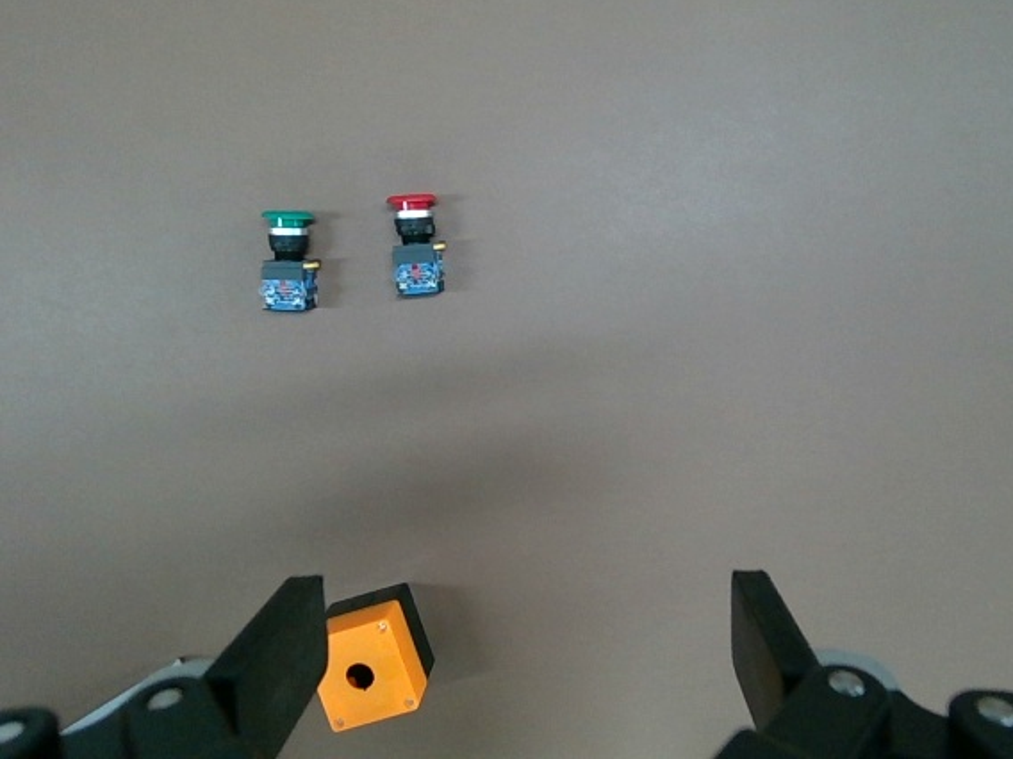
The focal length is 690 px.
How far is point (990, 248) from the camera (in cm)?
55.3
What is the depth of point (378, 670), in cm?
53.0
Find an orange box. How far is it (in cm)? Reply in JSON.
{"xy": [382, 660], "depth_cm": 52.9}
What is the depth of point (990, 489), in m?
0.575
